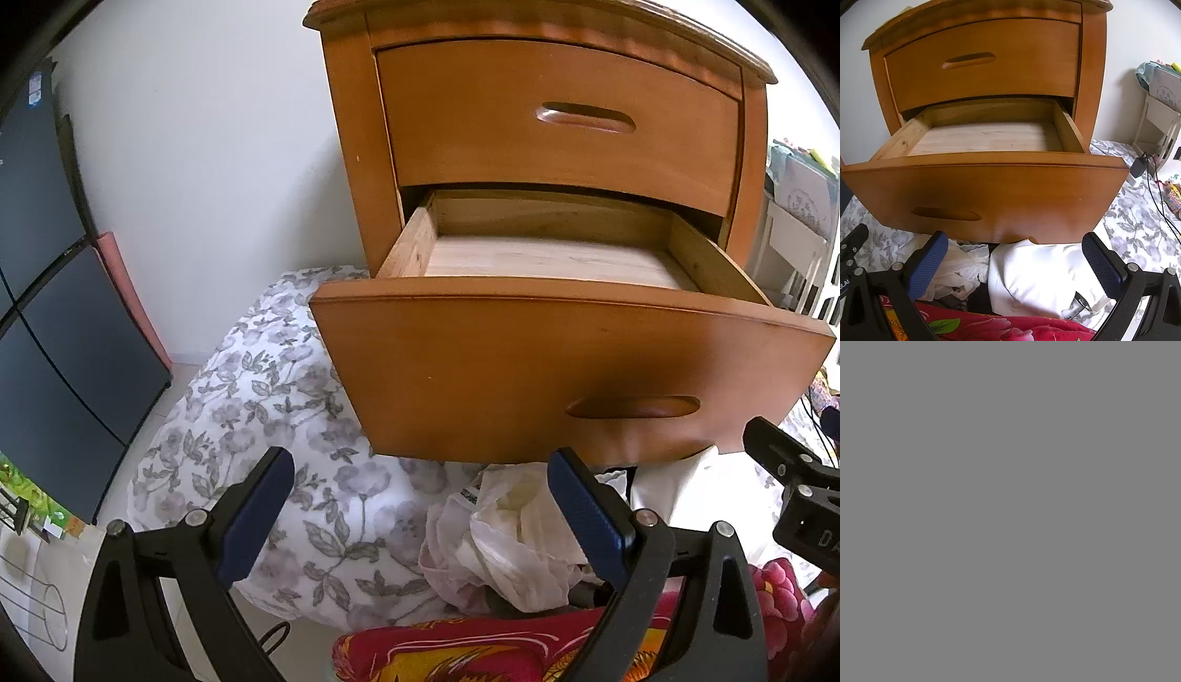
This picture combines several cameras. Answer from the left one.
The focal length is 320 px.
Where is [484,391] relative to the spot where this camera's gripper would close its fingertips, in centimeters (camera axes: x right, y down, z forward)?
(3.6, -1.8, 4.2)

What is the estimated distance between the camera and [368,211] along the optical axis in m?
0.303

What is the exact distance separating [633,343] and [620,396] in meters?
0.040

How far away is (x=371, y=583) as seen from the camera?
26.8 cm

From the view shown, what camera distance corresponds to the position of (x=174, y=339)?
1.191 meters

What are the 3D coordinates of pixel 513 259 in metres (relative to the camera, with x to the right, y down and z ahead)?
(0.102, -0.110, 0.330)

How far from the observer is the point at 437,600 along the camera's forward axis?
0.249 metres

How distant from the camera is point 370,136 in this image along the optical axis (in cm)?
24.6

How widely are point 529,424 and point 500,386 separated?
0.132 ft

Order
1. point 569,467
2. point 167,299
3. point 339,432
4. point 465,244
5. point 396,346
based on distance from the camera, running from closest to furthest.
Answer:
point 569,467 → point 396,346 → point 465,244 → point 339,432 → point 167,299

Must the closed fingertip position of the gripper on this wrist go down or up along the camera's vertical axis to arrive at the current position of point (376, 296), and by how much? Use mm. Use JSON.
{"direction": "up", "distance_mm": 64}

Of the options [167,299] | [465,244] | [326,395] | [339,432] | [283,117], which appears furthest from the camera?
[167,299]

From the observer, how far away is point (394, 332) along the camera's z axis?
0.511ft

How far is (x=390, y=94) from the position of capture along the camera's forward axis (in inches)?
8.63

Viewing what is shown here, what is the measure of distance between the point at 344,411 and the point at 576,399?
33.7 centimetres

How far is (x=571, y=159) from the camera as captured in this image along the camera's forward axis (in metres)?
0.232

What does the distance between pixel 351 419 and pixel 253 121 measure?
72.4cm

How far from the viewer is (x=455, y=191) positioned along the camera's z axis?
1.177ft

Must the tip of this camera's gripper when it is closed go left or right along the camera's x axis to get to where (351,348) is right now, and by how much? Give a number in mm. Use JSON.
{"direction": "left", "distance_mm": 35}

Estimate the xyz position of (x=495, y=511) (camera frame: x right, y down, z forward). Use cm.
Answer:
(5.2, 10.5, 20.2)

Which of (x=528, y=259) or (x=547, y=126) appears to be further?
(x=528, y=259)

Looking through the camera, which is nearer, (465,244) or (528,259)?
(528,259)

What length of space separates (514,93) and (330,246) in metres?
0.642

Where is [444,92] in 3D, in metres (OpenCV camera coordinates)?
(0.023, -0.239, 0.212)

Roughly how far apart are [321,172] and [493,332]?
689mm

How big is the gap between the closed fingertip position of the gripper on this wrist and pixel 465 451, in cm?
9.6

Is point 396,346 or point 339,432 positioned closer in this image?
point 396,346
